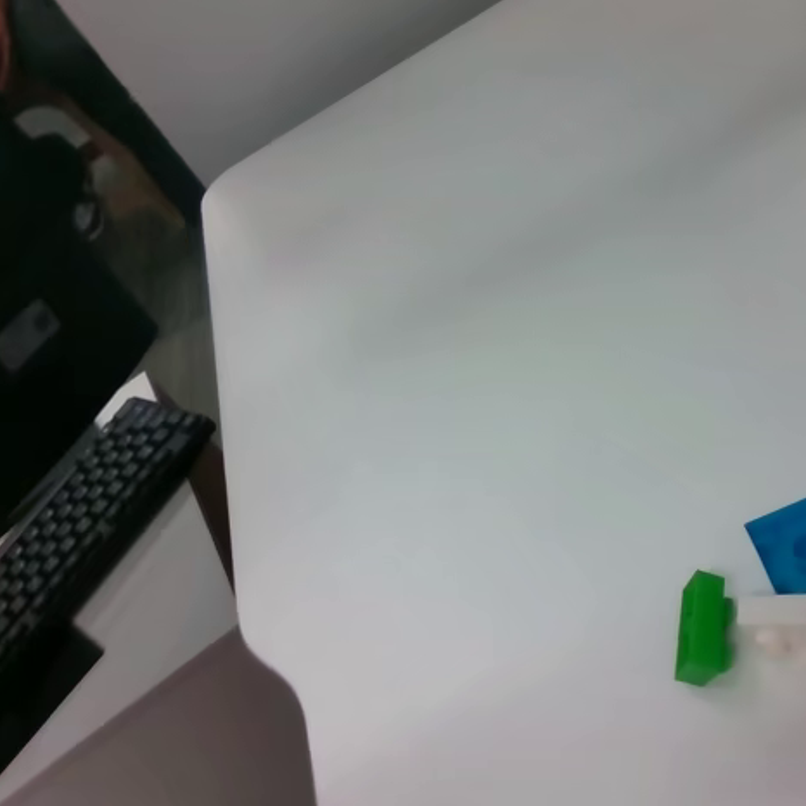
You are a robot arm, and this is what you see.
To move the keyboard seen at 49,568 farther from the frame's centre, would a left or right pan of the camera help?
right
Would you need to subtract from the white block seen at 787,625's x-coordinate to reach the centre's x?
yes
